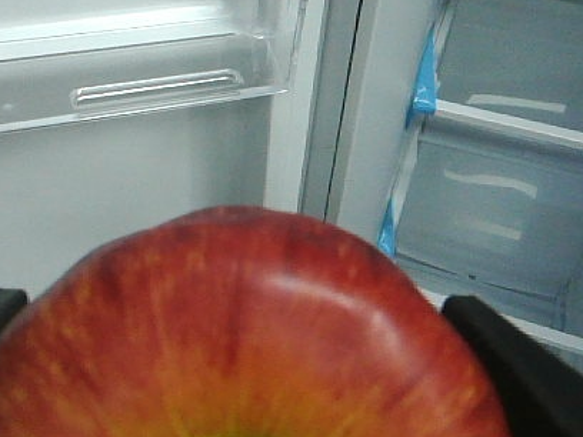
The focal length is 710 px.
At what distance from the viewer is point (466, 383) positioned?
3.69 inches

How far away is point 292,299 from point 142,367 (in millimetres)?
20

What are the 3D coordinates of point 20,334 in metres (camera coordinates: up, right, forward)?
(-0.015, -0.035, 0.092)

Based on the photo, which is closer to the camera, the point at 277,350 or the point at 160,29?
the point at 277,350

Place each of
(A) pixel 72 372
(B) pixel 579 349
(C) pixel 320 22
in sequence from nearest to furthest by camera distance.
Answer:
(A) pixel 72 372 → (C) pixel 320 22 → (B) pixel 579 349

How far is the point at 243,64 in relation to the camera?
343mm

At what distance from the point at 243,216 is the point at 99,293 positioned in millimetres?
23

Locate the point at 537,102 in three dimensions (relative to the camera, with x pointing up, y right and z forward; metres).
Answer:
(0.160, 0.334, 0.987)

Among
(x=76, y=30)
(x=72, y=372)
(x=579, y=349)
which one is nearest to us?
(x=72, y=372)

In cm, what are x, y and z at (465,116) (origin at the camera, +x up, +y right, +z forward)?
(9.1, 15.3, 63.6)

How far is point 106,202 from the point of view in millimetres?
453

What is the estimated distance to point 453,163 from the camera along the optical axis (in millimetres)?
1079

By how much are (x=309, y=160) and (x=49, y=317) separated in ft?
1.376

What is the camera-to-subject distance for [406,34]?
21.35 inches

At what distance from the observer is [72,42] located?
0.344 meters

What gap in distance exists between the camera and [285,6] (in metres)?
0.350

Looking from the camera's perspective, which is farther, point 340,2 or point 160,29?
point 340,2

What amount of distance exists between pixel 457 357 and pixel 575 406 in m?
0.014

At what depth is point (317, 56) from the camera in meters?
0.433

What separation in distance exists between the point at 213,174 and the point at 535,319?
2.711ft

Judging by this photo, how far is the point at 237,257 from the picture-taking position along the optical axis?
0.303ft

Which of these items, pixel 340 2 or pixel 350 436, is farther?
pixel 340 2

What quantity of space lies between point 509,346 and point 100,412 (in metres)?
0.056
